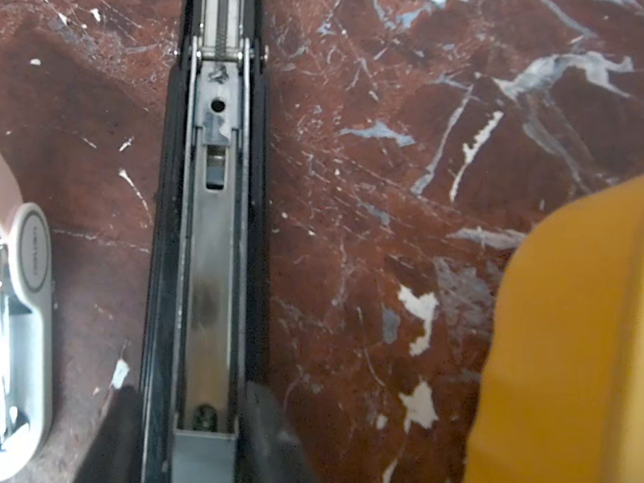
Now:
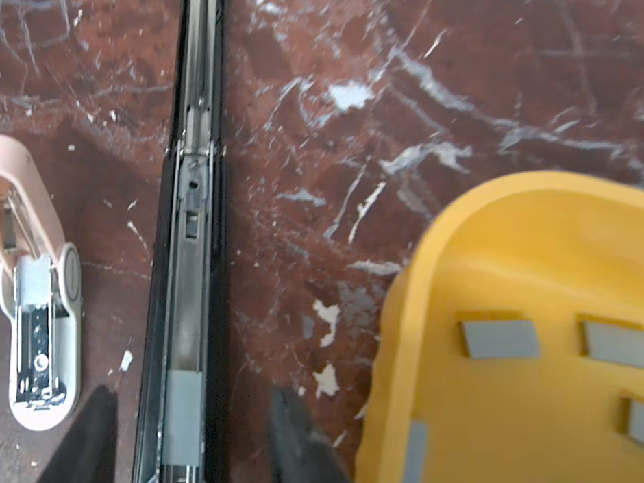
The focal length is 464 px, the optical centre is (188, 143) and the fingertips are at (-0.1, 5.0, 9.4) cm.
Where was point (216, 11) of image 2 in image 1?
out of view
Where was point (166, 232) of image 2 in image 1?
[176, 179]
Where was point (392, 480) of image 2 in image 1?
out of view
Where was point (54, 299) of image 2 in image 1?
[5, 289]
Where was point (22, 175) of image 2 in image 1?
out of view
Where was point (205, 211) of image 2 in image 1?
[237, 146]
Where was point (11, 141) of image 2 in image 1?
out of view
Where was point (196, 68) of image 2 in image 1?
out of view
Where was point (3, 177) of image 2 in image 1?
out of view
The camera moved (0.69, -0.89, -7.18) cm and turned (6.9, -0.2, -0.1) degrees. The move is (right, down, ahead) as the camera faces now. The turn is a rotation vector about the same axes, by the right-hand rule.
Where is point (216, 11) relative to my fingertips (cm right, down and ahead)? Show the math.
Same point in image 1: out of view, so can't triangulate
Depth: about 22.5 cm
Right of the camera: about 1.4 cm
Down from the camera: about -6.0 cm
From the fingertips = (right, down, depth) - fingertips = (1.4, -6.0, 22.5) - (-0.1, 5.0, 9.4) = (1.5, -11.0, 13.1) cm
Between the fingers? no
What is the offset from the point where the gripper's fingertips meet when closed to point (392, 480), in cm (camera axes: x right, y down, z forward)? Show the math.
Same point in image 1: out of view, so can't triangulate
Depth: about 11.9 cm
Right of the camera: about 5.3 cm
Down from the camera: about 8.1 cm
From the fingertips = (right, down, depth) - fingertips = (5.3, 8.1, 11.9) - (-0.1, 5.0, 9.4) = (5.4, 3.1, 2.5) cm
Between the fingers? no
